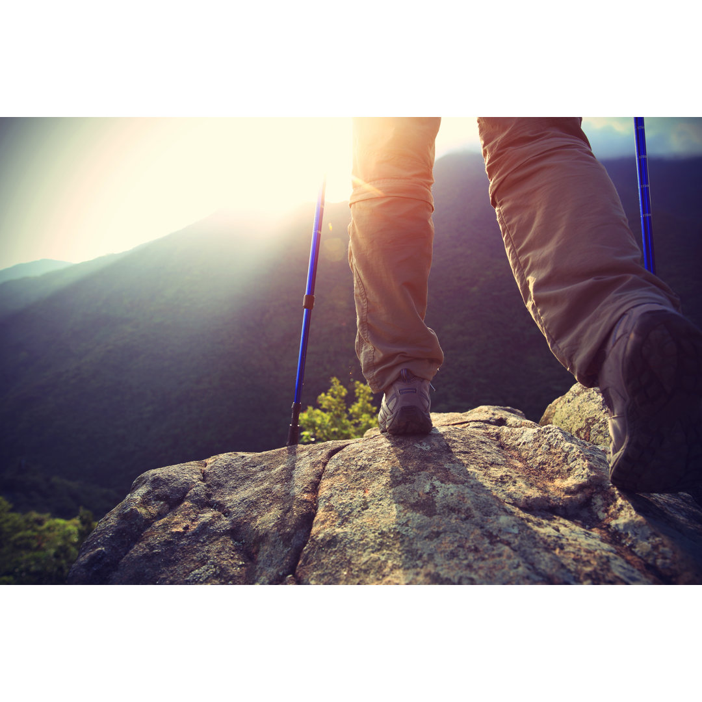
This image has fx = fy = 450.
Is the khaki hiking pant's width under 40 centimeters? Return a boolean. False
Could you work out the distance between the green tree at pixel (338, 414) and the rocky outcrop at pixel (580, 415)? Estimated: 169.1 centimeters.
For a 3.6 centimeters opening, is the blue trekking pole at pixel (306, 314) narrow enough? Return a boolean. True
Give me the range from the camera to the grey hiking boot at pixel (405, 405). The camera is 73.3 centimeters from the grey hiking boot at pixel (405, 405).
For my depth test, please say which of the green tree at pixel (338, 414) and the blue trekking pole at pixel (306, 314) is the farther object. The green tree is further.
